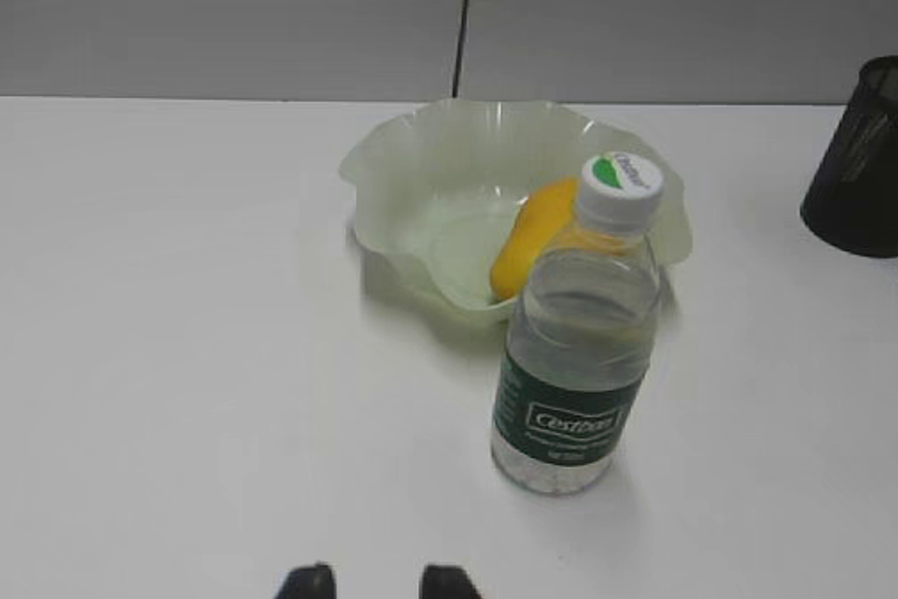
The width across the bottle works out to 0.057 m.
